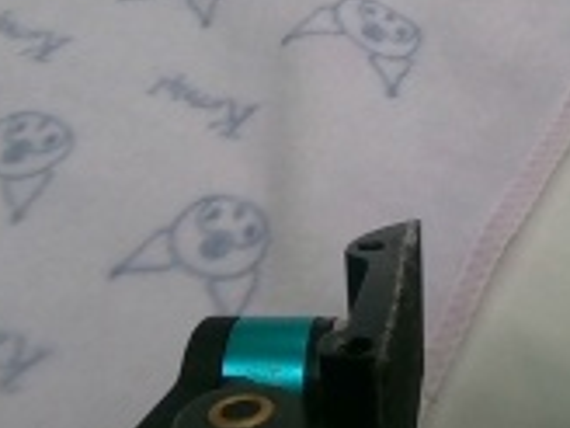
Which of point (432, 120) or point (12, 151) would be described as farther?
point (12, 151)

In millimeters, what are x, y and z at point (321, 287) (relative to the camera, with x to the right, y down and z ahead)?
(7, 13, 133)

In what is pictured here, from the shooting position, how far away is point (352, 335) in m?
0.07

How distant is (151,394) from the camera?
0.427 ft

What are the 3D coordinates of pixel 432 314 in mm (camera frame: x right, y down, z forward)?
(25, 17, 125)

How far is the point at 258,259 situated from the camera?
0.14 m

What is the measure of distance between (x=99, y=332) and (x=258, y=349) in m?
0.07

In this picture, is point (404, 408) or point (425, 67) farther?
point (425, 67)

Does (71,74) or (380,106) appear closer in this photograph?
(380,106)

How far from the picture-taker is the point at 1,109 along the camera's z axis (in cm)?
18.5

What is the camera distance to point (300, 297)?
133mm

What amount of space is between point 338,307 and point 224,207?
4.1 cm

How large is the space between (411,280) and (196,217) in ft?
0.23

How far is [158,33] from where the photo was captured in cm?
19.0

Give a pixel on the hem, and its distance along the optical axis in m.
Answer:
[509, 214], 0.134 m

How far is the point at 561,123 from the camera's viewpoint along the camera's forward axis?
14.4 centimetres

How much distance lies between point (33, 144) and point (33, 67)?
2.5 cm

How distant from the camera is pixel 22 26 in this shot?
20.4cm
